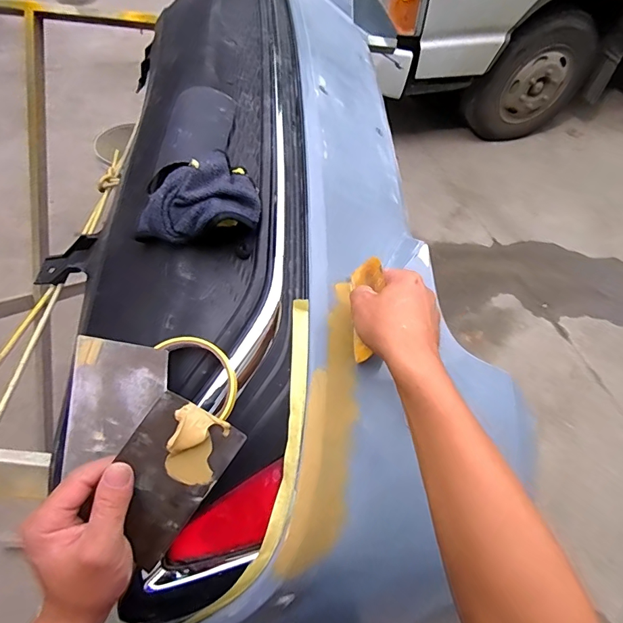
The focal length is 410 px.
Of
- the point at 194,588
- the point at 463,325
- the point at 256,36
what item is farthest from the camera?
the point at 463,325

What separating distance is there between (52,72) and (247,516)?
2.714m

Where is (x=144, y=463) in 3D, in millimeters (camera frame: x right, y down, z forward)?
(-121, 110, 302)

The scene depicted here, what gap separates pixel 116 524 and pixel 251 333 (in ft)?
0.573

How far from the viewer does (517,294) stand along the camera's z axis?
1.779 metres

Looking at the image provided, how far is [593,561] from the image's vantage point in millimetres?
1184

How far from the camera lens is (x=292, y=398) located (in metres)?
0.372

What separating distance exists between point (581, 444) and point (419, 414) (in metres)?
1.403

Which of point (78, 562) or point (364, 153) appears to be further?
point (364, 153)

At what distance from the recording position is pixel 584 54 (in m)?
2.029

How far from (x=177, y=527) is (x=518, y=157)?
8.371ft

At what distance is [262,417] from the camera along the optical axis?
37.2 cm

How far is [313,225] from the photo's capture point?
44.6cm

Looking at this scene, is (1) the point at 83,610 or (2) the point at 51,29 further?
(2) the point at 51,29

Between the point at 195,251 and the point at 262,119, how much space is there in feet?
0.698

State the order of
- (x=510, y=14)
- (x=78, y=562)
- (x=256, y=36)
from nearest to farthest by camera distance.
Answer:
(x=78, y=562) < (x=256, y=36) < (x=510, y=14)

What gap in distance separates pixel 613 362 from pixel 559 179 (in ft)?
3.617

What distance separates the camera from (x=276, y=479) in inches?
14.41

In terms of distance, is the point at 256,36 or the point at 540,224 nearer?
the point at 256,36

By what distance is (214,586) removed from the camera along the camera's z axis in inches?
13.70

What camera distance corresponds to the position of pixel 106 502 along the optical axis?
0.929 ft

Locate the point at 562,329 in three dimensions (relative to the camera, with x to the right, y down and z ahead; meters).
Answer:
(1.029, 0.074, 1.653)

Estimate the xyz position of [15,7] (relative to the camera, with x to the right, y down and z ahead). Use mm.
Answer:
(-684, -704, 955)
